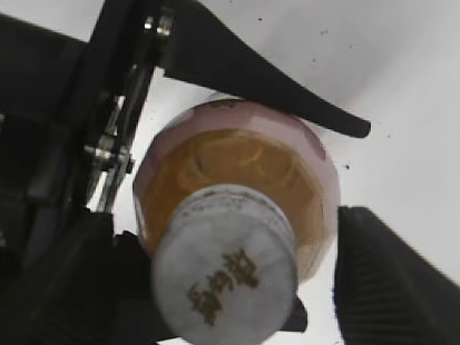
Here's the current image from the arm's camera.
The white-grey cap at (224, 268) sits 1.5 centimeters from the gripper's fingertips.
